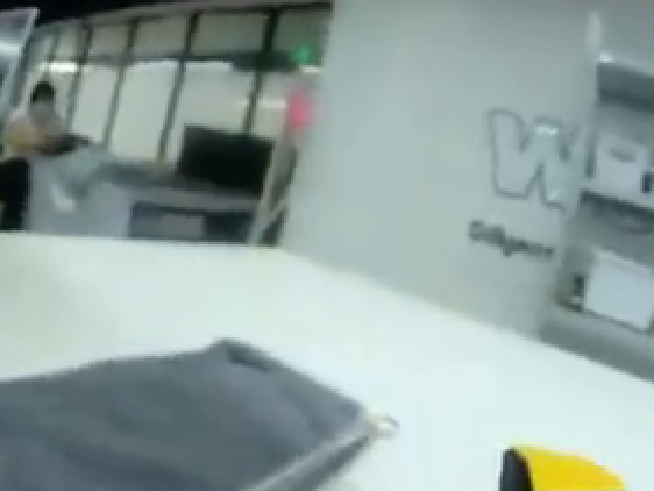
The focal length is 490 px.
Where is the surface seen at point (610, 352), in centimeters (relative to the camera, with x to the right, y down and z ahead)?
(151.7, 55.3, 224.5)

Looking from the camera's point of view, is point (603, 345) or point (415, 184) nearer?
point (603, 345)

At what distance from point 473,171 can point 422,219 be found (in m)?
0.413

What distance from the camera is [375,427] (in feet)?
1.446

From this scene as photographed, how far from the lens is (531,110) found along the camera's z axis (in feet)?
8.454

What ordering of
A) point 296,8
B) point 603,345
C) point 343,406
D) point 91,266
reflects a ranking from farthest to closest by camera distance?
point 296,8
point 603,345
point 91,266
point 343,406

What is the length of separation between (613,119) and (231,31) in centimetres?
336.9

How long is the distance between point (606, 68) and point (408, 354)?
6.248ft

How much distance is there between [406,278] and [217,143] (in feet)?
6.439

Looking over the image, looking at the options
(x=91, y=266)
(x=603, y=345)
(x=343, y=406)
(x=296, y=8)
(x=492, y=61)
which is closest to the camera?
(x=343, y=406)

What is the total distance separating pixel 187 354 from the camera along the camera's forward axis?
43.2 cm

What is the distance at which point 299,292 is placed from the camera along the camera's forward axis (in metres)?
0.894

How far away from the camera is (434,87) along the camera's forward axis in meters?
2.795

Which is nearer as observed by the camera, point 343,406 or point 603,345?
point 343,406

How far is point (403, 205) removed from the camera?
9.474 ft

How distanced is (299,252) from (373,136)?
85.3 cm

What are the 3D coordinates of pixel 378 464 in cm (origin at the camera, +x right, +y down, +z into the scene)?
(4.8, 17.5, 37.2)

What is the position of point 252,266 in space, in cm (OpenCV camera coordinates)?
(-15.3, 4.4, 101.8)

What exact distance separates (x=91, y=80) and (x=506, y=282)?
4.921 metres

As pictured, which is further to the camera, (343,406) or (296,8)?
(296,8)

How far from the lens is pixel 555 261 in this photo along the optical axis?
1977 mm

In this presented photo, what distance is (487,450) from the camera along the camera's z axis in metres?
0.442

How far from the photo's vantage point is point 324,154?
9.976ft
